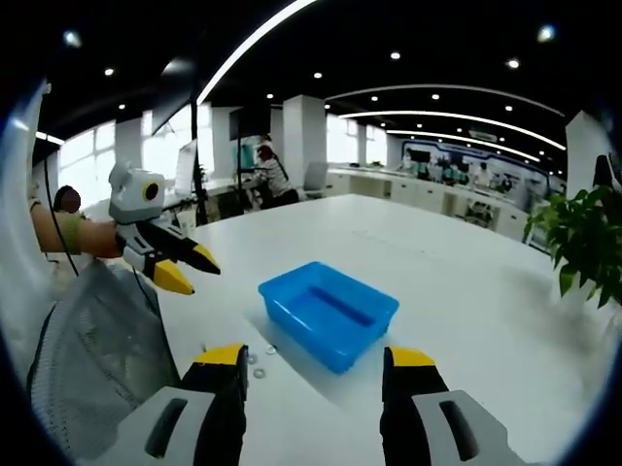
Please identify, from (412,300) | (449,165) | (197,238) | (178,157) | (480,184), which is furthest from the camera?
(449,165)

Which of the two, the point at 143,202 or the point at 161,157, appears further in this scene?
the point at 161,157

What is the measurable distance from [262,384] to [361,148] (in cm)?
621.6

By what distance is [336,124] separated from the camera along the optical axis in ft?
16.05

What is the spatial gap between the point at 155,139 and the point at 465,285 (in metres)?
4.66

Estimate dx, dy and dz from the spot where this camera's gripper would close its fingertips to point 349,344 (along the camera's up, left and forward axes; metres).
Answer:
(-0.066, -0.044, 0.125)

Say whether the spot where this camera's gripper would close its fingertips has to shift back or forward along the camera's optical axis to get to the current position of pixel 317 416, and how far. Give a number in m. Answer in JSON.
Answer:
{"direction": "forward", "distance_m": 0.033}

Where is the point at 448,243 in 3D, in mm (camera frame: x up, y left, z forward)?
(18, -447, 575)

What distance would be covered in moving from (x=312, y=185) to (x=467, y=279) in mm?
2011

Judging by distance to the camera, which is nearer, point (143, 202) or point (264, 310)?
point (143, 202)

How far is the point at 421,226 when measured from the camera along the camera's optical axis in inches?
28.12

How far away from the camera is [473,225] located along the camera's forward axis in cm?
77.4

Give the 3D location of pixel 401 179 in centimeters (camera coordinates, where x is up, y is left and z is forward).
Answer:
(99.3, -125.9, 261.9)

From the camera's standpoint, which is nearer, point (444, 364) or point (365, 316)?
point (444, 364)

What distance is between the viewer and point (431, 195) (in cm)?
223.4

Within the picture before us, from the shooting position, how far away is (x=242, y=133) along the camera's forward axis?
164.4 cm

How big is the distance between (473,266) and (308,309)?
0.46 meters

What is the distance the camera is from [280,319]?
27.5 centimetres

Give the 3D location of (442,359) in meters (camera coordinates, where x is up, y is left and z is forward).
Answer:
(-0.152, -0.176, 0.208)

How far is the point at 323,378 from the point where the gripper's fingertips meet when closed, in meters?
0.12

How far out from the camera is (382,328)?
234 millimetres

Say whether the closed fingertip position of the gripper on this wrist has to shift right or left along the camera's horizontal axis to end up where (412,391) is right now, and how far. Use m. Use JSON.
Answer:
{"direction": "right", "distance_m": 0.032}

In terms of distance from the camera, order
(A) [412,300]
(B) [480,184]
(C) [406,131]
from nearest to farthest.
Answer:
(A) [412,300]
(B) [480,184]
(C) [406,131]

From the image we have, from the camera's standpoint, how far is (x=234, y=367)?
0.246 ft

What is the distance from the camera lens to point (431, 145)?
4534 millimetres

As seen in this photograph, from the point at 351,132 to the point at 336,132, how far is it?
0.54 metres

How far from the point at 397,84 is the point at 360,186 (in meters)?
2.21
